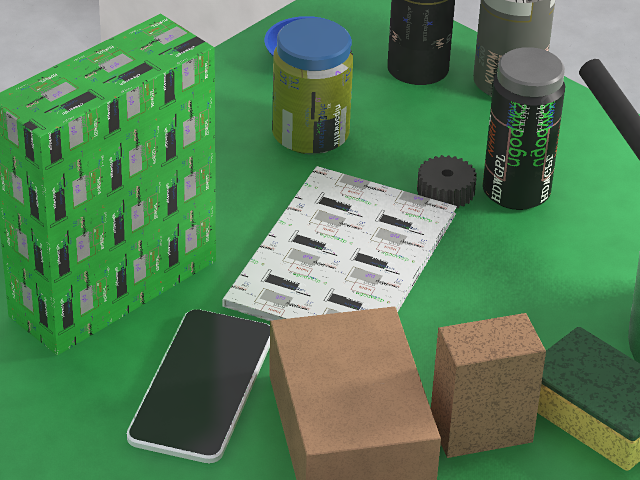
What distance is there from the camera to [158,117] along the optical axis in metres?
1.513

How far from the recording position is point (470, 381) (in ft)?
4.743

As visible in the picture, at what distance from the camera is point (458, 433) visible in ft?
4.853

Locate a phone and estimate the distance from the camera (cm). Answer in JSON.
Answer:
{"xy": [200, 386], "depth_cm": 153.5}

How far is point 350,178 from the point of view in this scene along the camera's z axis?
5.713 ft

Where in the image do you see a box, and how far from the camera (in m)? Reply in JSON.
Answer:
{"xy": [487, 384], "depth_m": 1.453}

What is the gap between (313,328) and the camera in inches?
59.56

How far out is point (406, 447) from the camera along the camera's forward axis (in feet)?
4.678

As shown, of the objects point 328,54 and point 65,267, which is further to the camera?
point 328,54

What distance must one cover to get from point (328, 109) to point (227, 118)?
4.72 inches

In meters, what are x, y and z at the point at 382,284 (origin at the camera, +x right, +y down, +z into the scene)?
(0.052, 0.037, 1.633)

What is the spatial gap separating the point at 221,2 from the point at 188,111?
1543mm

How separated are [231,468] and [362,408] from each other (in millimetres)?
115

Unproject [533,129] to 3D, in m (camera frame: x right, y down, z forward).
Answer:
(0.182, -0.094, 1.664)

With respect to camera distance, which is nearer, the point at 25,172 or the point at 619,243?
the point at 25,172

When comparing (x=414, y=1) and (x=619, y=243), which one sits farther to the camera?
(x=414, y=1)

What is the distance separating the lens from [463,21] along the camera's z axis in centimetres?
349.2

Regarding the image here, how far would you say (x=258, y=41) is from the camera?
191.8 cm

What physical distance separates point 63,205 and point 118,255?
9.4 centimetres
